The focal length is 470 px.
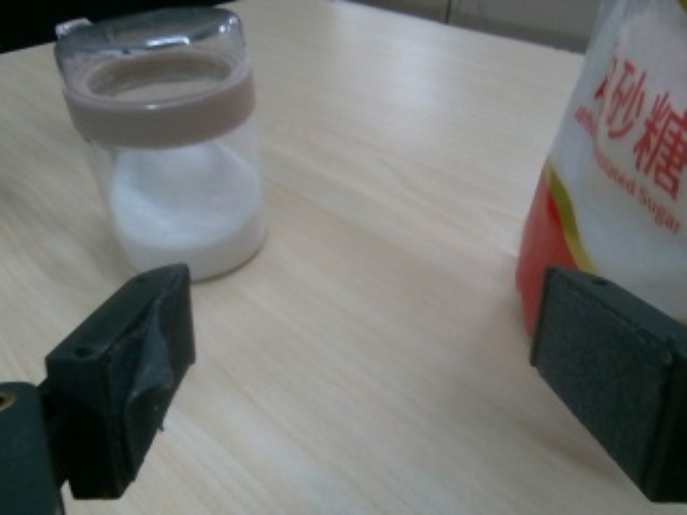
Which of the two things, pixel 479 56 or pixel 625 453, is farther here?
pixel 479 56

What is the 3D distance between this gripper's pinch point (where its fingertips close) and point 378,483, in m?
0.085

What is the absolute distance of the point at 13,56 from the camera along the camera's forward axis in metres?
0.480

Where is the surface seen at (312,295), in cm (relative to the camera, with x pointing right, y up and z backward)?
(-1.5, -1.8, -22.7)

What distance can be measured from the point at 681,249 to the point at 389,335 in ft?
0.377

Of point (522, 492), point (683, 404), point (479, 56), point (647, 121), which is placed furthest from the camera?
point (479, 56)

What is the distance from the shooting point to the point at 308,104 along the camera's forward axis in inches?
15.64

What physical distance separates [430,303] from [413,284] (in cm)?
1.5

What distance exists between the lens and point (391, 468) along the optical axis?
16.3cm

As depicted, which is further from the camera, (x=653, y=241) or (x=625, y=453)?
(x=653, y=241)

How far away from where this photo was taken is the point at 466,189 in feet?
0.987

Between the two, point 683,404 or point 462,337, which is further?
point 462,337

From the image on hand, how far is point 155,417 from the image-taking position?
7.4 centimetres

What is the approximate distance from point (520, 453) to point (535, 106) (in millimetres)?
320

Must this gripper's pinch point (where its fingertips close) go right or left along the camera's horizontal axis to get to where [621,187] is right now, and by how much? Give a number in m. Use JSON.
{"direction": "right", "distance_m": 0.076}

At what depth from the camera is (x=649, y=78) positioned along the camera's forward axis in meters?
0.122

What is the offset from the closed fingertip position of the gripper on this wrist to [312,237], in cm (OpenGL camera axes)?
(-2.1, 1.8, -14.9)

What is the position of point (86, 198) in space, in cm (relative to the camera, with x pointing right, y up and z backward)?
(-16.4, 3.8, -29.0)

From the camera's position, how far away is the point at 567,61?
0.487m

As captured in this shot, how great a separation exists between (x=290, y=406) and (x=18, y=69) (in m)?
0.480

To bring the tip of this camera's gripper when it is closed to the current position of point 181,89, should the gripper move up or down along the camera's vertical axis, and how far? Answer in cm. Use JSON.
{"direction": "up", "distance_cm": 7.2}

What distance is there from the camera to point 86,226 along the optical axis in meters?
0.268

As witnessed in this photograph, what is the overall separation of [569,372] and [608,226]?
7.9cm

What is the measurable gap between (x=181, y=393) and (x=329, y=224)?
0.420 ft

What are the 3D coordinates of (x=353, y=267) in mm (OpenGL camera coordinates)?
(5, -5, -243)

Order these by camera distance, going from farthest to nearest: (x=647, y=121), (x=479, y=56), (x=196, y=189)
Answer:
(x=479, y=56) → (x=196, y=189) → (x=647, y=121)

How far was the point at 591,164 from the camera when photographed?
0.483 feet
